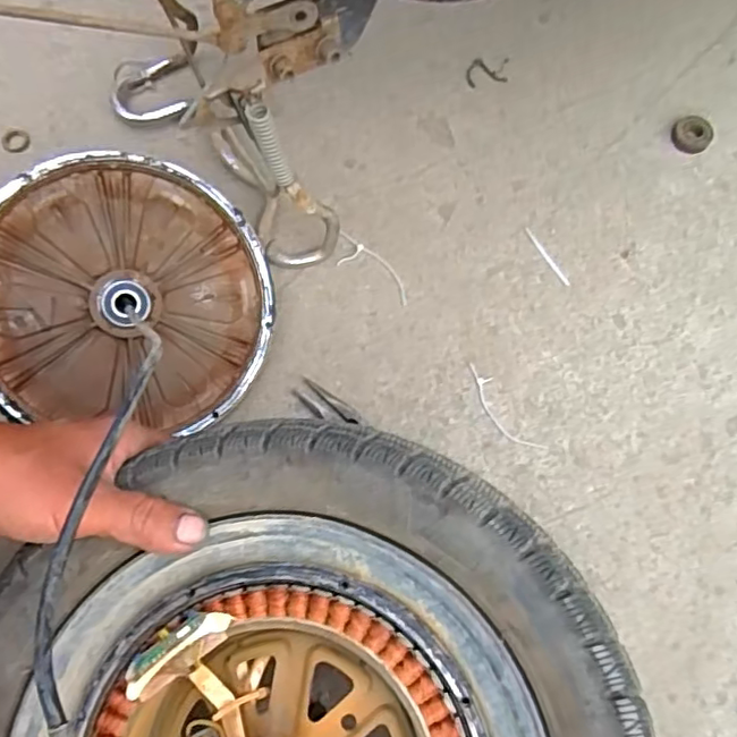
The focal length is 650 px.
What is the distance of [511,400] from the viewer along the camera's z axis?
51.6 centimetres

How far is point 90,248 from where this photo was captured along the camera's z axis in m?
0.474

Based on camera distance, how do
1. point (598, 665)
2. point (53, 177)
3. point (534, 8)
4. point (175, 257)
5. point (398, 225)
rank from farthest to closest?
point (534, 8)
point (398, 225)
point (175, 257)
point (53, 177)
point (598, 665)

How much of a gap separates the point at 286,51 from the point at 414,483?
0.253 m

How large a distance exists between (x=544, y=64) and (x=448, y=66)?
0.092 metres

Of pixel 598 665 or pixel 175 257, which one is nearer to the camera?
pixel 598 665

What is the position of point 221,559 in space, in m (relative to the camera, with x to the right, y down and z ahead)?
(-0.079, 0.103, 0.349)

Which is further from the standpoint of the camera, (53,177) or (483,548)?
(53,177)

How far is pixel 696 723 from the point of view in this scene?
446 millimetres

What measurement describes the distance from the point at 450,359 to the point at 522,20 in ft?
1.140

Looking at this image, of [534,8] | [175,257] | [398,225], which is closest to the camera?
[175,257]

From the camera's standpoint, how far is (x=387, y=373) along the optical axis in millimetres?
519

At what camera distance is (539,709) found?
0.305 meters

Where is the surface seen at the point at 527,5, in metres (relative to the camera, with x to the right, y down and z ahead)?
(0.153, -0.348, 0.619)

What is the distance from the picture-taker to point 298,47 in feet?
1.217

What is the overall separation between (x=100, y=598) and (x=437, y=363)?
0.296 m

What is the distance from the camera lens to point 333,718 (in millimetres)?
342

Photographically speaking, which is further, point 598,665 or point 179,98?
point 179,98

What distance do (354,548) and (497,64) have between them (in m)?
0.487

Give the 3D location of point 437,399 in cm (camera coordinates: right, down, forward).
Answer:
(5.5, 2.5, 51.6)

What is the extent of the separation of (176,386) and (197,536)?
0.197m

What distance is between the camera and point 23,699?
0.328m

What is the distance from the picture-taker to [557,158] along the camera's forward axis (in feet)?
1.902
